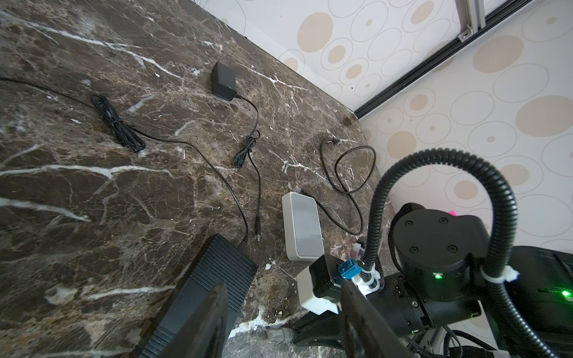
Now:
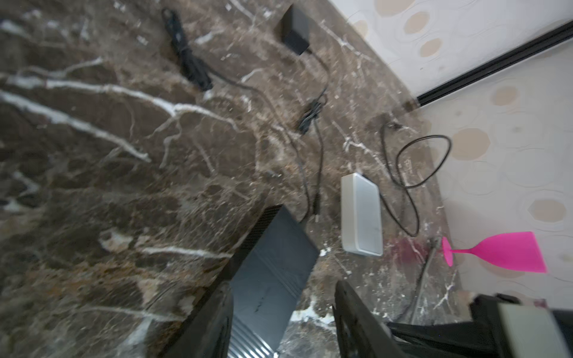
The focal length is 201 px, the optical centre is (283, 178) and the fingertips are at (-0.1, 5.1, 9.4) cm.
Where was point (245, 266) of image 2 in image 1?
[183, 294]
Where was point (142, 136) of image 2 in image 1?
[81, 201]
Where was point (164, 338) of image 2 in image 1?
out of view
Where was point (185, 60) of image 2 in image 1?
[117, 131]
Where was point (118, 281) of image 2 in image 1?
[66, 329]
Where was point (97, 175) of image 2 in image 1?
[40, 242]
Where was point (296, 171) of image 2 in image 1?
[235, 201]
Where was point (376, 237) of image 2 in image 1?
[317, 243]
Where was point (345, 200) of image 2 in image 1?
[285, 216]
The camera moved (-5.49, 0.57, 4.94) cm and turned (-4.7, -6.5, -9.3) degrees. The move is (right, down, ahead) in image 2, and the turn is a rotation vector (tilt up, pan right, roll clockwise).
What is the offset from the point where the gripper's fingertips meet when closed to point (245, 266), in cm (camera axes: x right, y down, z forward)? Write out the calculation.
In image 1: (183, 294)
Lens distortion: small
With the camera's turn undone = (183, 294) rotated by (4.7, 6.5, 9.3) degrees = (199, 254)
Shift in x = 199 - 245 = -46 px
Pixels from centre = 199 - 283 = -84 px
Depth = (focal length × move right - pixels from centre × move ahead) / shift = (201 × (-5.49) - (-84) × 4.94) / (-46) = (-1103.49 - (-414.96)) / (-46) = -688.53 / (-46) = 15.0 cm
Right of the camera ≈ -2.9 cm
Down from the camera ≈ 6.1 cm
From the fingertips = (right, down, depth) - fingertips = (-2.9, 6.1, 15.0) - (-0.1, 5.1, 9.4) = (-2.8, 1.0, 5.6) cm
Between the fingers? no
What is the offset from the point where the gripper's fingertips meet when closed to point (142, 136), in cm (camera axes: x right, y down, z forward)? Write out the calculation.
In image 1: (81, 201)
Lens distortion: small
With the camera's turn undone = (81, 201) rotated by (4.7, 6.5, 9.3) degrees = (122, 155)
Shift in x = 122 - 142 = -20 px
Pixels from centre = 122 - 283 = -161 px
Depth = (focal length × move right - pixels from centre × move ahead) / shift = (201 × (-5.49) - (-161) × 4.94) / (-20) = (-1103.49 - (-795.34)) / (-20) = -308.15 / (-20) = 15.4 cm
Right of the camera ≈ -10.8 cm
Down from the camera ≈ -3.0 cm
From the fingertips = (right, down, depth) - fingertips = (-10.8, -3.0, 15.4) - (-0.1, 5.1, 9.4) = (-10.7, -8.1, 6.0) cm
Between the fingers? no
